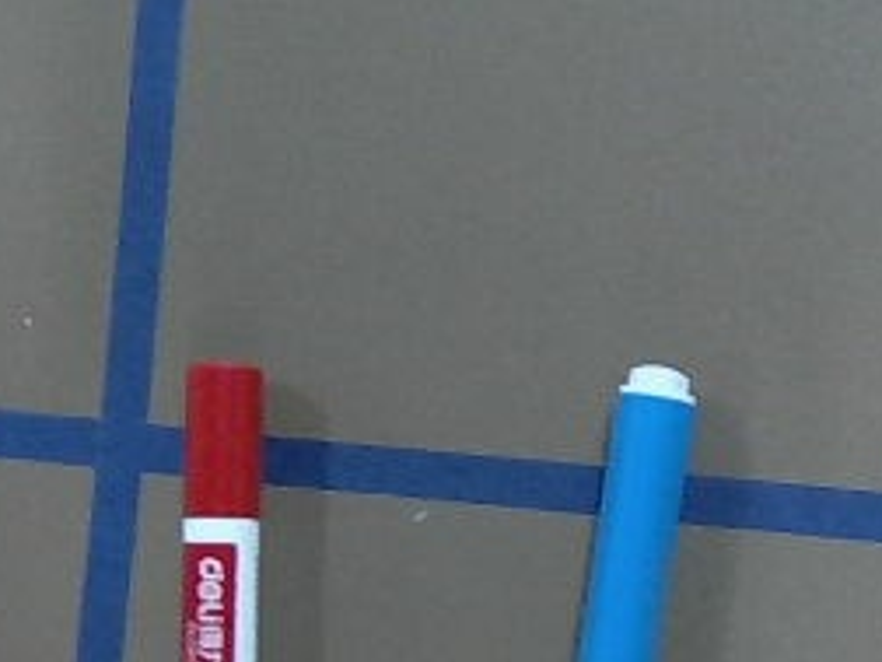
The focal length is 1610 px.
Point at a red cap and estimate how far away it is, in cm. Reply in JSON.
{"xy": [225, 425], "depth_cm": 32.2}
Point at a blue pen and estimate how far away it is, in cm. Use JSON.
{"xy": [621, 635], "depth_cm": 31.4}
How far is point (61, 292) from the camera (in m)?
0.339
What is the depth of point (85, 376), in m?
0.338
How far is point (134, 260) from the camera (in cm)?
33.8
